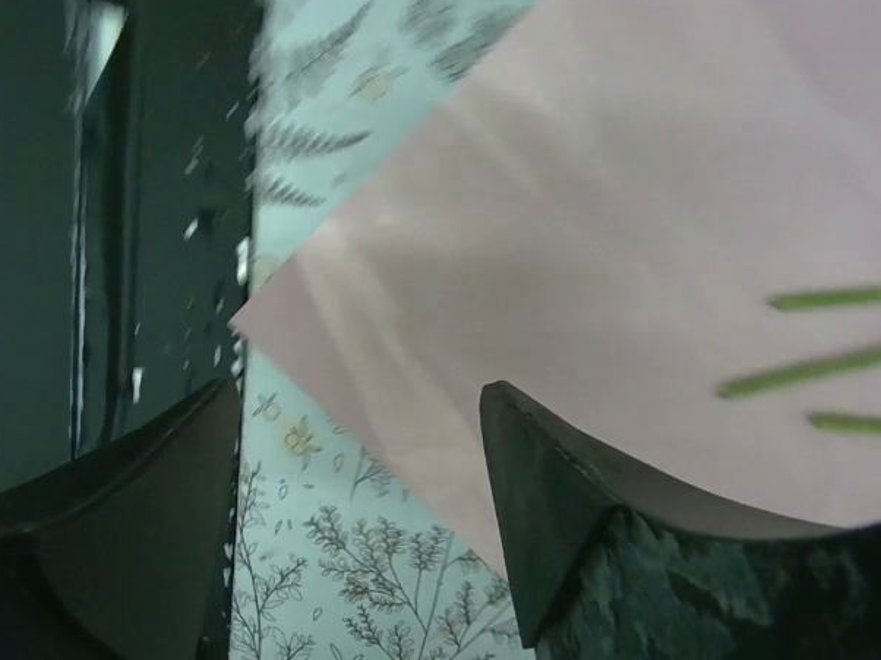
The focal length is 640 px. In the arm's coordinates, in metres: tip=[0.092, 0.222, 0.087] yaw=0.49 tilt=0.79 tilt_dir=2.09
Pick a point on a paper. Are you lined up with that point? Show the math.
Paper: at (694, 154)
Going straight down, the gripper lands at: (369, 347)
Gap right in the image ≈ 0.112 m
Gap up in the image ≈ 0.067 m
Image right, in the arm's axes = (cos(yaw), sin(yaw)) = (cos(0.49), sin(0.49)) = (0.882, 0.471)
Image up, in the arm's axes = (-sin(yaw), cos(yaw)) = (-0.471, 0.882)
Move = gap right · image right + gap up · image up = 0.112 · (0.882, 0.471) + 0.067 · (-0.471, 0.882) = (0.067, 0.112) m
Goal = tip + move = (0.092, 0.222) + (0.067, 0.112) = (0.159, 0.334) m
Distance to move = √(0.067² + 0.112²) = 0.131 m
Lined up (within 0.02 m)? 0.131 ≥ 0.02, so no
